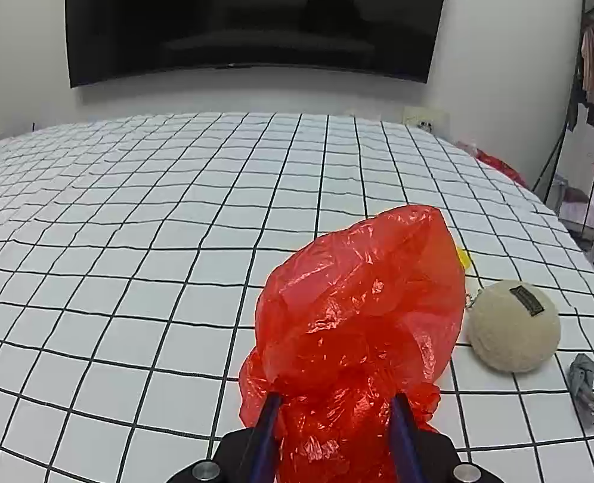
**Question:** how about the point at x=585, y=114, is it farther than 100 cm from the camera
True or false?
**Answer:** true

